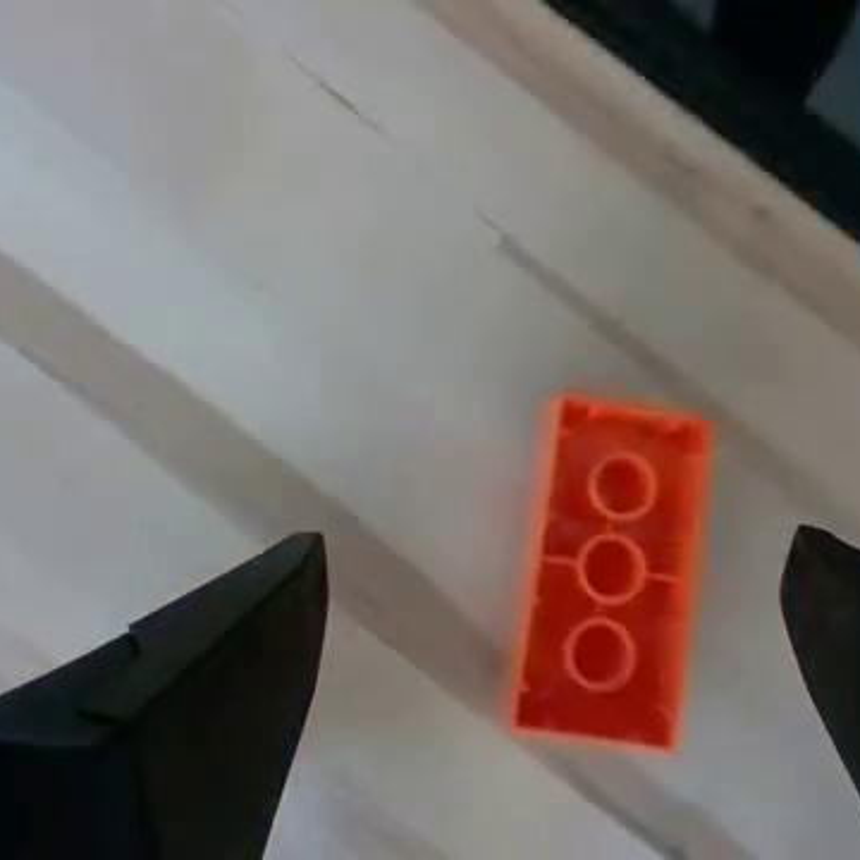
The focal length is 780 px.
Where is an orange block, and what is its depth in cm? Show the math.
Position in the image: (598, 670)
Edge pixels: (590, 740), (633, 408)
Size in pixels = sqrt((633 - 590)**2 + (740 - 408)**2) = 335 px
Physical size ~ 6.6 cm
Depth = focal length * physical size / size in pixels = 780 * 6.6 / 335 = 15.4 cm
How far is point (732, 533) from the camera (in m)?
0.174
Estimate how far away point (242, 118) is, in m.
0.178
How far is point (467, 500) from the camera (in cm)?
16.9
